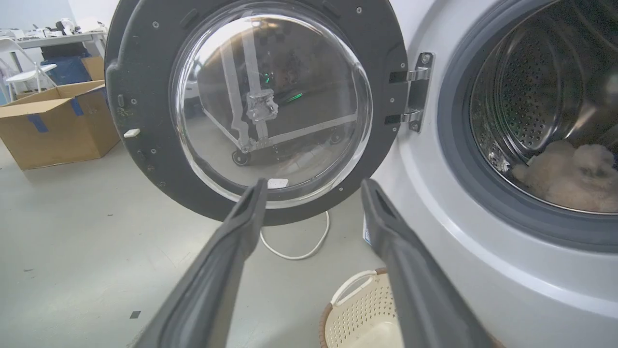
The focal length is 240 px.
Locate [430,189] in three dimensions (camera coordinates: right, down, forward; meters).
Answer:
(0.248, 0.034, 0.475)

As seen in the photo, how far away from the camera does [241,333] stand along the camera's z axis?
1.792 feet

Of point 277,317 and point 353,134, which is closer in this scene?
point 353,134

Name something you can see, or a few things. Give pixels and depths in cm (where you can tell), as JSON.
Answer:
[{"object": "door", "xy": [140, 72], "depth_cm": 30.3}, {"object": "white cable", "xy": [298, 258]}, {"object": "cardboard box", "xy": [53, 121], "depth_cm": 120.5}]

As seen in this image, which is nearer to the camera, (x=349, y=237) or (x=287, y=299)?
(x=287, y=299)

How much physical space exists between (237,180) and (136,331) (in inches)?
19.74

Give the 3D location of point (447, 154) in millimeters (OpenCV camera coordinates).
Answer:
(252, -32, 424)

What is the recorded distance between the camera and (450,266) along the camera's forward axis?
46.1 centimetres

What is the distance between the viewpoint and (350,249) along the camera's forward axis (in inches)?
28.81

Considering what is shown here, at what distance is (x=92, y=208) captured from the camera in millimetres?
991

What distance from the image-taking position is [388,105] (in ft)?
1.348

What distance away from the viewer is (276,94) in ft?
1.136

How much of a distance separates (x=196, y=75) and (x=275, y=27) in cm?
12.4

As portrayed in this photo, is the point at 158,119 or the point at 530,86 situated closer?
the point at 158,119

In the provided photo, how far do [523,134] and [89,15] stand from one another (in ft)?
9.790

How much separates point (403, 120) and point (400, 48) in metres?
0.126

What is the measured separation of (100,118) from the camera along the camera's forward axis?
4.528 ft

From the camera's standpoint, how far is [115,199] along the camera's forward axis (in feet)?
3.401
